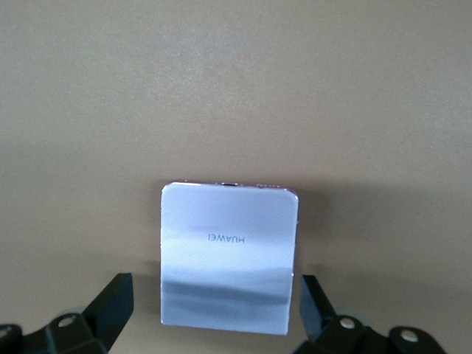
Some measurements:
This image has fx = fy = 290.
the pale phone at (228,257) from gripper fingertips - 0.7 inches.
